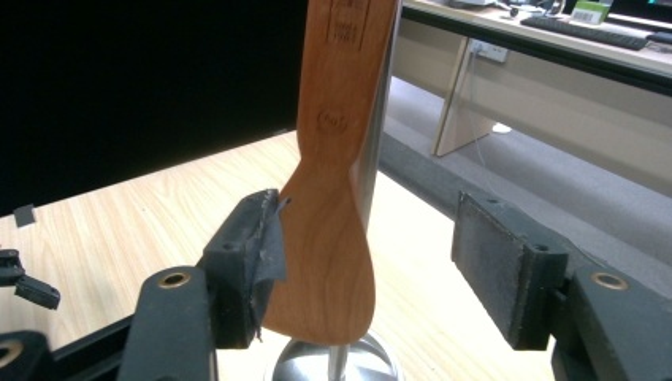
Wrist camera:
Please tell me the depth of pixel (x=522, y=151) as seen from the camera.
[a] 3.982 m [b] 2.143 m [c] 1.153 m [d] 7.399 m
b
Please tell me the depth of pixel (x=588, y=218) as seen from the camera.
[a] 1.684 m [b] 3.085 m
a
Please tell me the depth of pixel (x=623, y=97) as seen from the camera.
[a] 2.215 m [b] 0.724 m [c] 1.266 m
c
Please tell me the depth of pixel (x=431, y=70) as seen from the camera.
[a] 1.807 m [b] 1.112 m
a
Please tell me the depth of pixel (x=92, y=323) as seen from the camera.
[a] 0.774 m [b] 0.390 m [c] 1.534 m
b
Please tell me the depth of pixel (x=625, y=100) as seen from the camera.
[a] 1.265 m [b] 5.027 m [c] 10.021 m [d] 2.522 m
a
